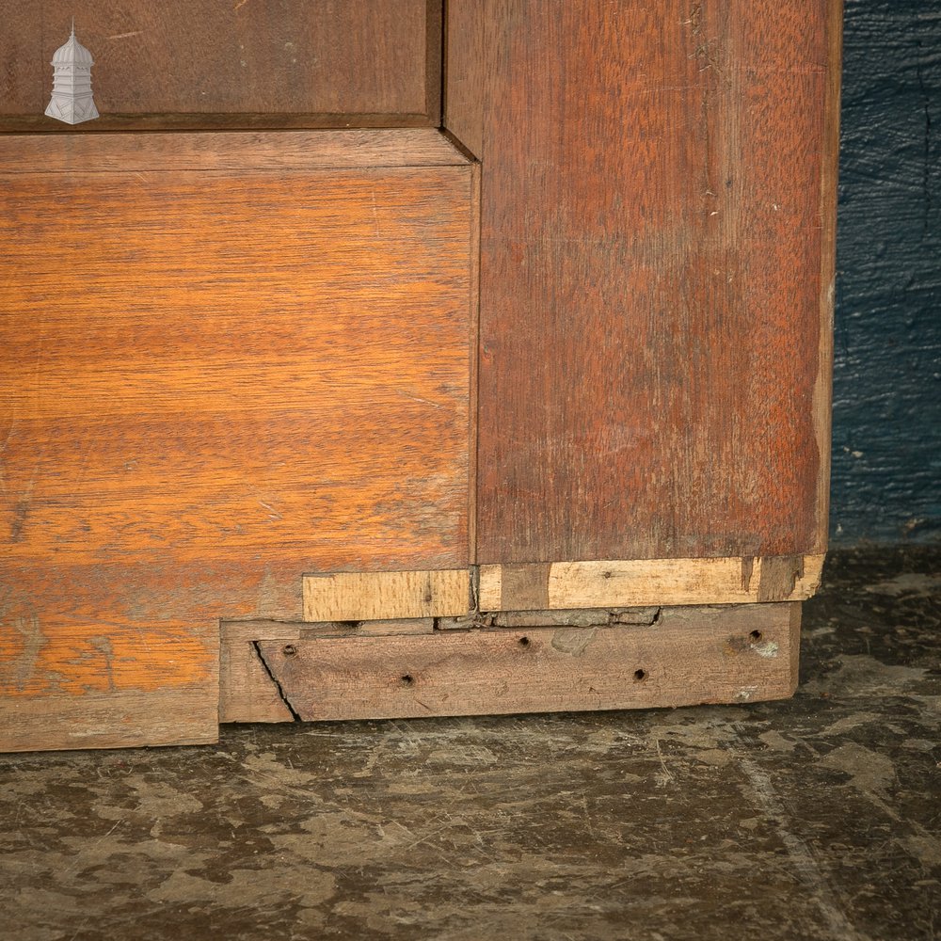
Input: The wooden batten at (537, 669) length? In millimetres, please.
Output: 185 mm.
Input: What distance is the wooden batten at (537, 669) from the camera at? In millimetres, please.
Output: 580 mm.
